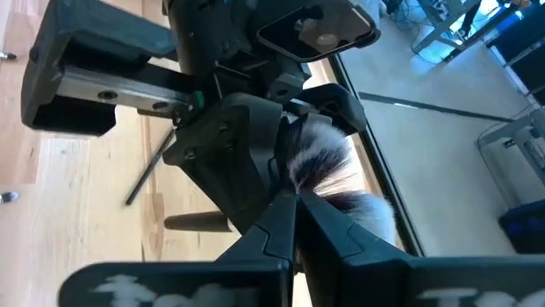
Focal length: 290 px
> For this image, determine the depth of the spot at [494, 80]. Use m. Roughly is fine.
3.8
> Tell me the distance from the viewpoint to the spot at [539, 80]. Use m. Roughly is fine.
3.6
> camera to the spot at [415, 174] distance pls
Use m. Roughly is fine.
2.0
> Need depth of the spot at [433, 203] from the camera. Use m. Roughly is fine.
1.9
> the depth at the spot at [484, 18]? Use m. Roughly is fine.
2.9
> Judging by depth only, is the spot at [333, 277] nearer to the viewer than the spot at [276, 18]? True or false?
True
